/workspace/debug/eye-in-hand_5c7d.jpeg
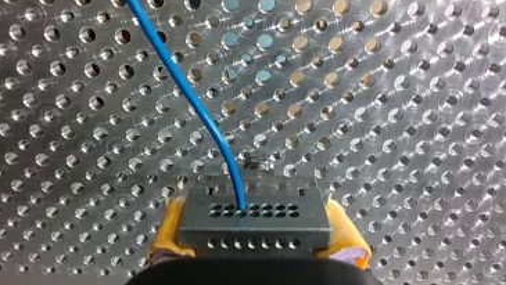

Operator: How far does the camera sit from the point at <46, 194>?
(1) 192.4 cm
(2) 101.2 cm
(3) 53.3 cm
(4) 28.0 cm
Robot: 4
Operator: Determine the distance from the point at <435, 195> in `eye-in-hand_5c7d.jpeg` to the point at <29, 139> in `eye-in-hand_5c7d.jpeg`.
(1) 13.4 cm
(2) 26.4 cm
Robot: 2
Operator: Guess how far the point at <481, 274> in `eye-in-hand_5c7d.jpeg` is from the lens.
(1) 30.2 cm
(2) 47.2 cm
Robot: 1
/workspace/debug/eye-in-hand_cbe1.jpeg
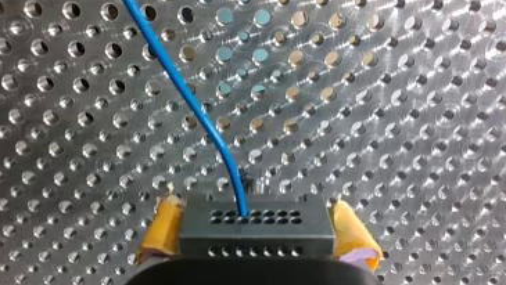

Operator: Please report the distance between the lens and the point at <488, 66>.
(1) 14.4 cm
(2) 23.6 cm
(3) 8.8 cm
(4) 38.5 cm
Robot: 2
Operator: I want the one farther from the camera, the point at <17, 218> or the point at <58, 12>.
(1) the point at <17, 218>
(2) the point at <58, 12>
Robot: 1
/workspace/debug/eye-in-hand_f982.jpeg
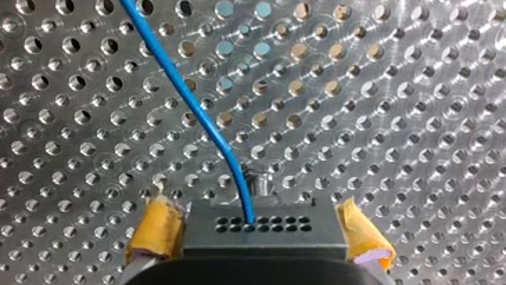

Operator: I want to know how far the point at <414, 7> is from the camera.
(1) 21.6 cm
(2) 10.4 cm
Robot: 1
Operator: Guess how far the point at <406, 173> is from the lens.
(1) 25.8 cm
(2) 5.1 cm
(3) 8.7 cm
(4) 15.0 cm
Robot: 1
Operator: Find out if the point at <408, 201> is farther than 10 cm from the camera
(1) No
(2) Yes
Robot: 2
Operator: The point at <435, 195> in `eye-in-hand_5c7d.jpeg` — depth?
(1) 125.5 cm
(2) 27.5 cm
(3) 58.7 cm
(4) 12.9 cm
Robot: 2
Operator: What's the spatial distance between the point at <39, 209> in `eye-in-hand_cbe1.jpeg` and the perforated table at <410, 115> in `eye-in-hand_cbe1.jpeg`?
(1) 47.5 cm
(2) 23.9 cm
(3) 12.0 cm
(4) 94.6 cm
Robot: 2
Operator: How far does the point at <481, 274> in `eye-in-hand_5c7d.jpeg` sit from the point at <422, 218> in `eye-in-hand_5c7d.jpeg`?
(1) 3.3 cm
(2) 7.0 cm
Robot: 2
